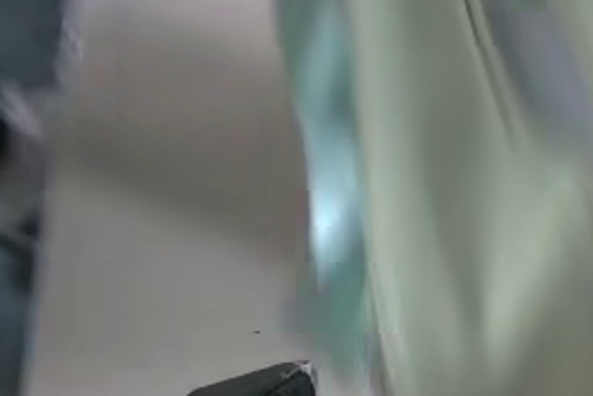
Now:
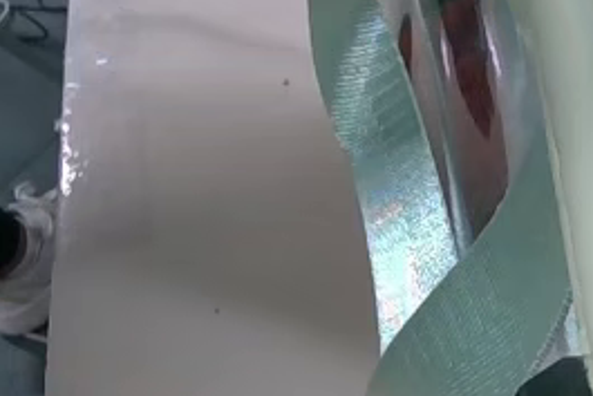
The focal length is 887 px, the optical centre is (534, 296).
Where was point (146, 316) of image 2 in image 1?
[120, 235]
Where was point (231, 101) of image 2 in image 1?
[208, 55]
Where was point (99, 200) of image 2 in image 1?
[87, 132]
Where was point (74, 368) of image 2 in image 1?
[57, 273]
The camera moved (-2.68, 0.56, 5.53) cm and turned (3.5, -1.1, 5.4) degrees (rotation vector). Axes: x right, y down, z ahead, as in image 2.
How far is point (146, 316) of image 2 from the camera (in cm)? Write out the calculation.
Match in image 1: (120, 235)
Lens distortion: small
Without the rotation = (120, 235) rotated by (-3.5, 1.1, -5.4) degrees = (140, 328)
Parallax in y = 328 - 316 = 12 px
Pixels from centre = 328 - 296 = 32 px
Depth = (focal length * move down - pixels from centre * move ahead) / parallax = (887 * 0.56 - 32 * 5.53) / 12 = (496.72 - 176.96) / 12 = 319.76 / 12 = 26.6 cm
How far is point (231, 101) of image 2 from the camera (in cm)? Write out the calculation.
Match in image 1: (208, 55)
Lens distortion: small
Without the rotation = (208, 55) rotated by (-3.5, 1.1, -5.4) degrees = (213, 144)
Parallax in y = 144 - 101 = 43 px
Pixels from centre = 144 - 296 = -152 px
Depth = (focal length * move down - pixels from centre * move ahead) / parallax = (887 * 0.56 - (-152) * 5.53) / 43 = (496.72 - (-840.56)) / 43 = 1337.28 / 43 = 31.1 cm
